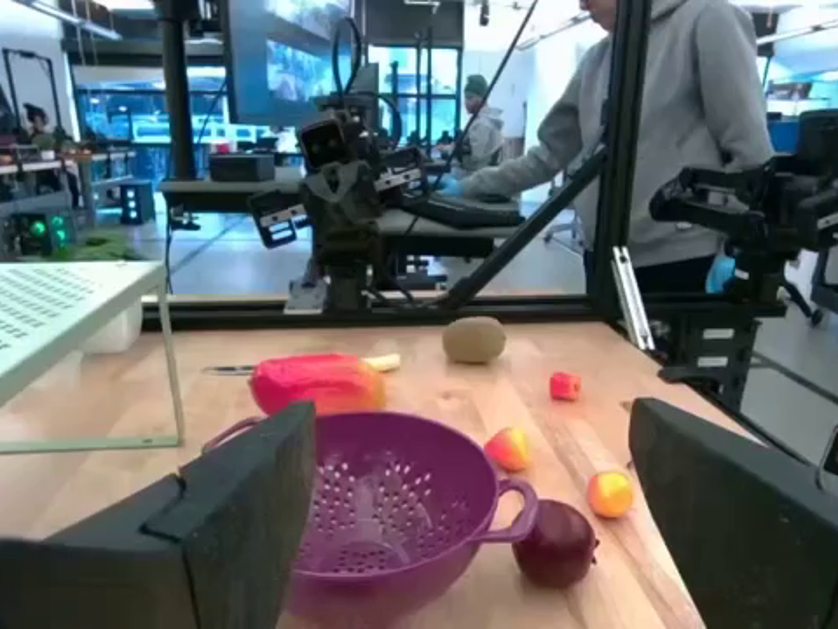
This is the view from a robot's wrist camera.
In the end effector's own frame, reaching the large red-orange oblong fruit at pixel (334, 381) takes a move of 84 mm left, 163 mm down and 347 mm forward.
